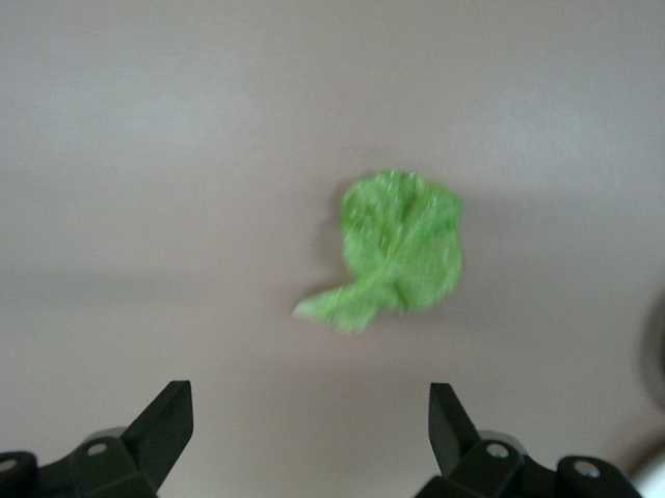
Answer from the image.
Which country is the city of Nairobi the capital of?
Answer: Kenya
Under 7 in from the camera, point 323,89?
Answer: No.
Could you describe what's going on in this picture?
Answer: A crinkled green leaf, which looks like lettuce, lies on a plain, pale greyish surface. Two black gripper fingers reach in from the bottom of the view, and parts of other round objects are cut off at the right edge. The picture is a little blurry.
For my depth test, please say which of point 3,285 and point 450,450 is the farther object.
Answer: Point 3,285.
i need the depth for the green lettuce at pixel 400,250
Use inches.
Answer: 14.0 in.
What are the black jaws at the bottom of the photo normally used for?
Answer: Gripping and picking up objects
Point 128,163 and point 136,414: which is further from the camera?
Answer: Point 136,414.
